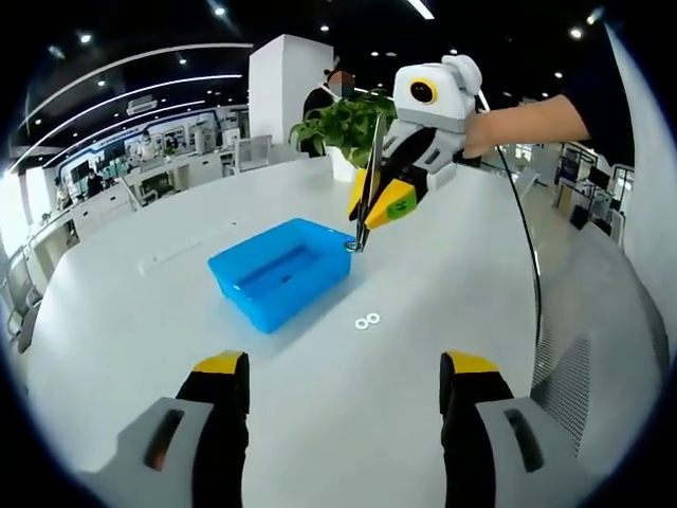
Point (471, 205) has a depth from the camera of 0.6 m.
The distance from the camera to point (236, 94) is 4.1 m.
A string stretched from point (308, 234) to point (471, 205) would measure 0.6 m.
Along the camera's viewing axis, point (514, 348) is 0.2 m out.
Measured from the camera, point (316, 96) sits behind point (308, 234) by 1.0 m.
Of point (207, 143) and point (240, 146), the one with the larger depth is point (207, 143).
